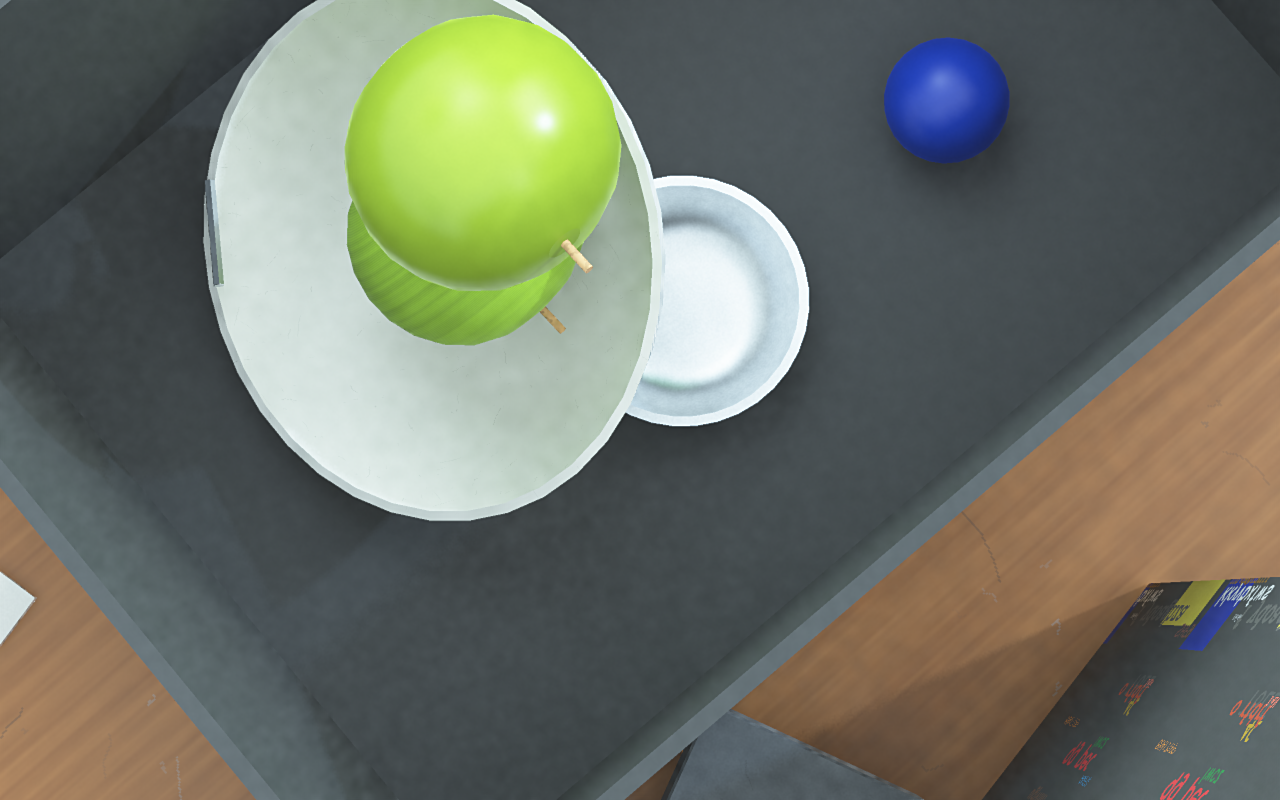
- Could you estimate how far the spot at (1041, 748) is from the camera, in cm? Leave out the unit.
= 70.5
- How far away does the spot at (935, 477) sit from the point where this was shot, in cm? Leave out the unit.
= 73.5
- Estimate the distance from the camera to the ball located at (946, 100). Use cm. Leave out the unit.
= 71.2
